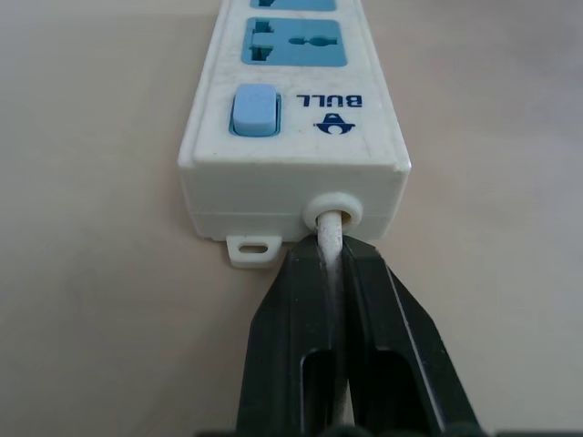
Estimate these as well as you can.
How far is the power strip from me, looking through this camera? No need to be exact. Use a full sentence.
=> Relative to the camera, the power strip sits at a depth of 9 cm.
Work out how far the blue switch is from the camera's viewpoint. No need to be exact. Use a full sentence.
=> From the lens, the blue switch is about 9 cm away.
